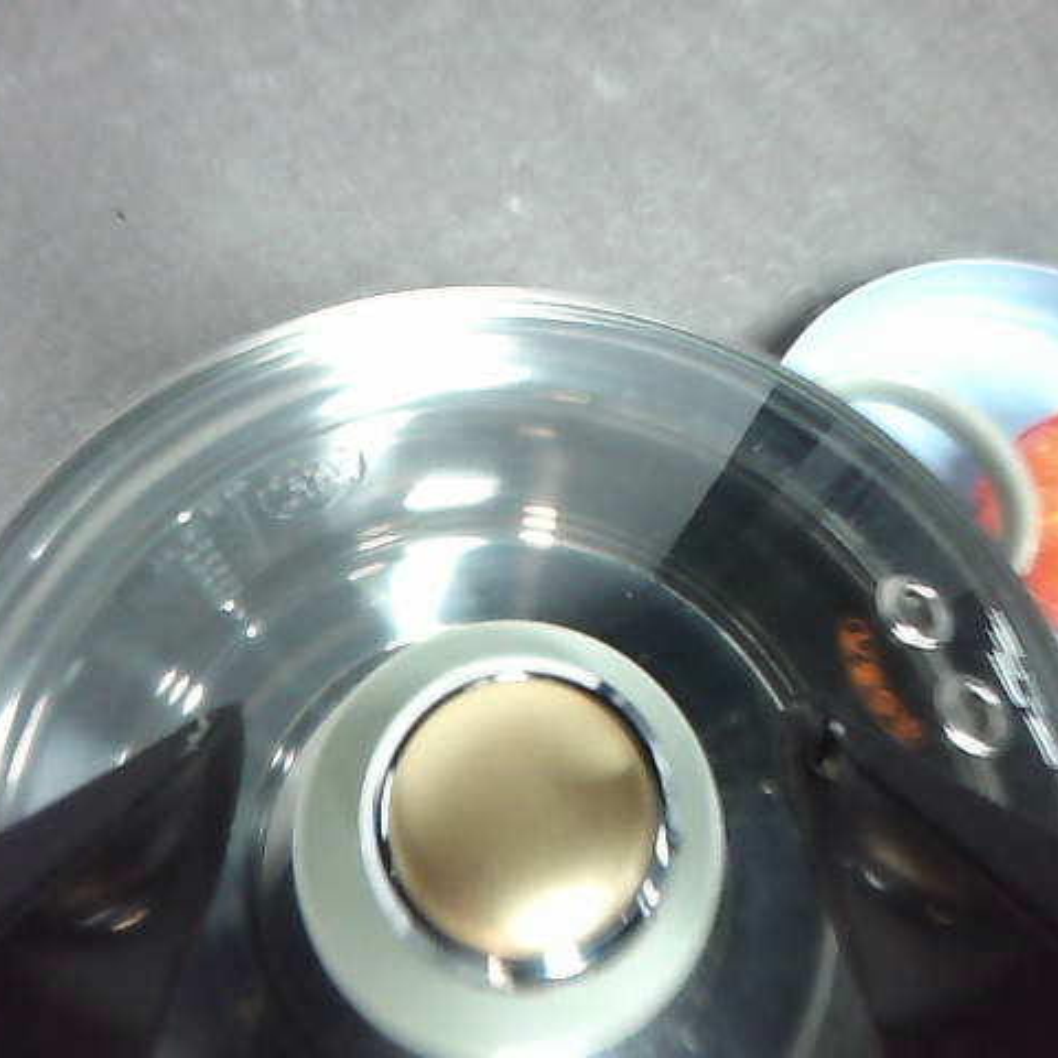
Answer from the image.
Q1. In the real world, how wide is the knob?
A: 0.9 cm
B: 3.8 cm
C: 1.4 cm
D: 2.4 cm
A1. B: 3.8 cm

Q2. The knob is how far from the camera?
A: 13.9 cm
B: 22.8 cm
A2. A: 13.9 cm

